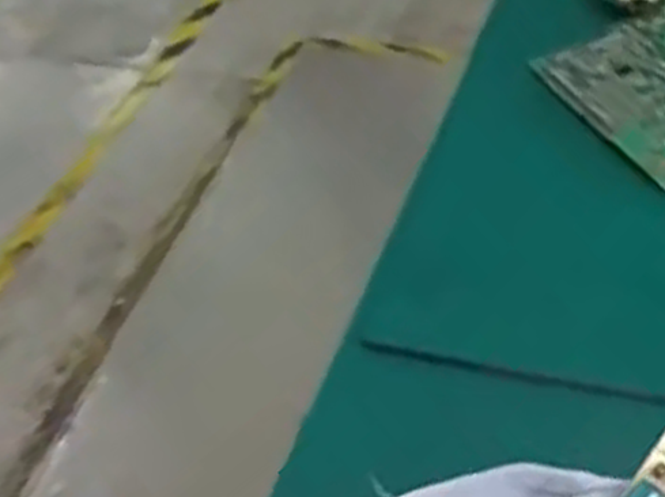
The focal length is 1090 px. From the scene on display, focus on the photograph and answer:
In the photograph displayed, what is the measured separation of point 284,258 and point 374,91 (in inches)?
16.39

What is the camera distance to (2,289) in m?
1.689

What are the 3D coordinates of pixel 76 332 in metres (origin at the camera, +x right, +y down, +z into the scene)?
(-0.359, 0.118, 1.555)

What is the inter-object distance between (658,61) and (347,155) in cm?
132.6

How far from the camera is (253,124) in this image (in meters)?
1.968

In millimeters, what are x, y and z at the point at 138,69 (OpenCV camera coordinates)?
(-380, -350, 2177)

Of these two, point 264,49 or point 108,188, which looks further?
point 264,49

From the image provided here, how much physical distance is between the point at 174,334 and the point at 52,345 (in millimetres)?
181

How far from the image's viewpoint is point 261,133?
77.11 inches

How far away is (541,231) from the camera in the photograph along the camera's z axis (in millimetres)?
532

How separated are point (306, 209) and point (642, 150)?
51.57 inches

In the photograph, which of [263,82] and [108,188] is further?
[263,82]

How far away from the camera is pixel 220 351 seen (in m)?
1.642

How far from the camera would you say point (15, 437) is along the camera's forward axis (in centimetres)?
146.7

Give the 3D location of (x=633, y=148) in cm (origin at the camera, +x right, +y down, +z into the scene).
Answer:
(15.4, -5.1, 55.1)

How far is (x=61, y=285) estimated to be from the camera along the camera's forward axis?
170.1 cm

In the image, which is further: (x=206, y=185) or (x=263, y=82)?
(x=263, y=82)

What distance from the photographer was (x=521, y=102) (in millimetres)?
597

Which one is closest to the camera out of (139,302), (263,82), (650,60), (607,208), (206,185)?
(607,208)

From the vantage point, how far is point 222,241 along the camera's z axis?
70.27 inches

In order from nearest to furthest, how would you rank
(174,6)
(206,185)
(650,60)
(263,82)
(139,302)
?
1. (650,60)
2. (139,302)
3. (206,185)
4. (263,82)
5. (174,6)

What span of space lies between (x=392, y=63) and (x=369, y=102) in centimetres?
13.8

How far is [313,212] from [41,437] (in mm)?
607
